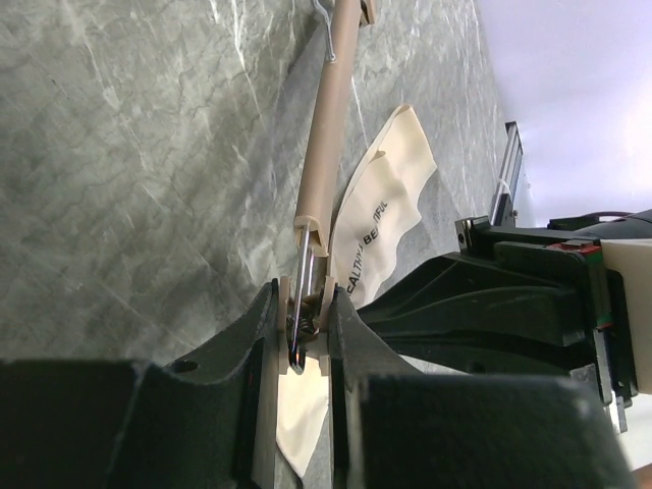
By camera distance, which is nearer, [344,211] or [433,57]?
[344,211]

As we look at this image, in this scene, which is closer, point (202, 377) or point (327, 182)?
point (202, 377)

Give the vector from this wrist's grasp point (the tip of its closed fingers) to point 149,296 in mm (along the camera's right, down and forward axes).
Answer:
(-64, 2, 9)

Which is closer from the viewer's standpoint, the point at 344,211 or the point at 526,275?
the point at 526,275

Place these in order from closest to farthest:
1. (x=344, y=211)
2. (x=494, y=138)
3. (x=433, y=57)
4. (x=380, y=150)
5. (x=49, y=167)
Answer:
(x=49, y=167)
(x=344, y=211)
(x=380, y=150)
(x=433, y=57)
(x=494, y=138)

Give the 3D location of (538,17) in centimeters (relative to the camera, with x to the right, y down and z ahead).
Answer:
(33.0, -35.4, 60.9)

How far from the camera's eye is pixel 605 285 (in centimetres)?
14.2

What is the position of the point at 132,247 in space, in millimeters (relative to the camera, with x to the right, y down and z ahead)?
(-74, 0, 154)

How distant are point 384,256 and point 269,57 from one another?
16.0 cm

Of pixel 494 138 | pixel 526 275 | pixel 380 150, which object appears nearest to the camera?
pixel 526 275

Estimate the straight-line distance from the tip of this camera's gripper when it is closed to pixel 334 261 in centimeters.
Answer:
10.7

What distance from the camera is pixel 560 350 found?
15.1 cm

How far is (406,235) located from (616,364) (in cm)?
20.3

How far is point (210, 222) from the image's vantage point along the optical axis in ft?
0.602

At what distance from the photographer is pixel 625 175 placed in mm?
732

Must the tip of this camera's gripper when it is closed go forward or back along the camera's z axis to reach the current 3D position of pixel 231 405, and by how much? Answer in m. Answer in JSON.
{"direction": "back", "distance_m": 0.093}

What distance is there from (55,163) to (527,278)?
18.0 centimetres

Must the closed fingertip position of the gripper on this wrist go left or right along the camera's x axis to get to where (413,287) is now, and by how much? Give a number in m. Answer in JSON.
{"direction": "right", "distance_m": 0.055}

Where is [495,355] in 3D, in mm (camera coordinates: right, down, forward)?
(72, 46, 168)

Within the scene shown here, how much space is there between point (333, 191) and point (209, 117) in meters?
0.072

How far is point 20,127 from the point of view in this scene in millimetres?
125

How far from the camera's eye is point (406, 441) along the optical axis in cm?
3.0

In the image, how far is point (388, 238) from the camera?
1.034 feet

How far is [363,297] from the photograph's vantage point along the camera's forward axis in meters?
0.278

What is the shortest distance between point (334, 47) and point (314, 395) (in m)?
0.190

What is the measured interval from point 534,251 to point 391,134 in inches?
7.72

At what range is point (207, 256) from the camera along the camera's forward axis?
7.13 inches
